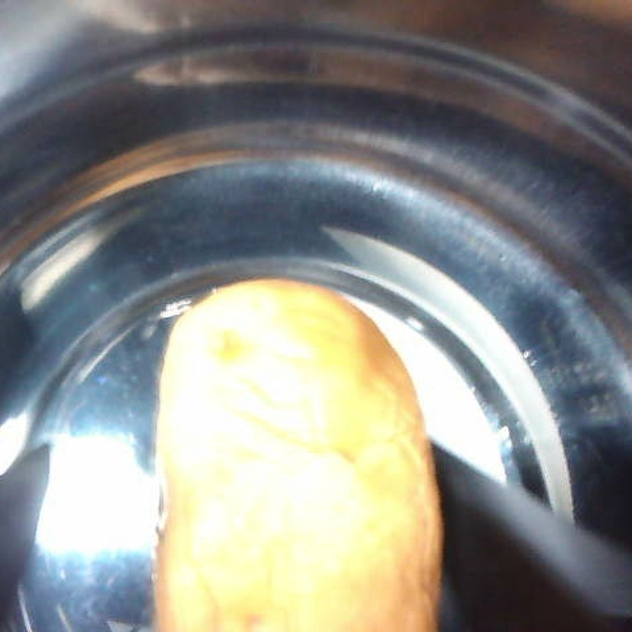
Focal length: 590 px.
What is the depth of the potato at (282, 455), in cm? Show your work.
Physical size ~ 4.7 cm
Edge pixels: (156, 455), (431, 455)
Size in pixels = 431 - 156 = 275 px
Depth = focal length * physical size / size in pixels = 590 * 4.7 / 275 = 10.1 cm
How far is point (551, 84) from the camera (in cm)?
10.0
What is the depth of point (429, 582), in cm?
9.0
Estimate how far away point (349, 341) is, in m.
0.102
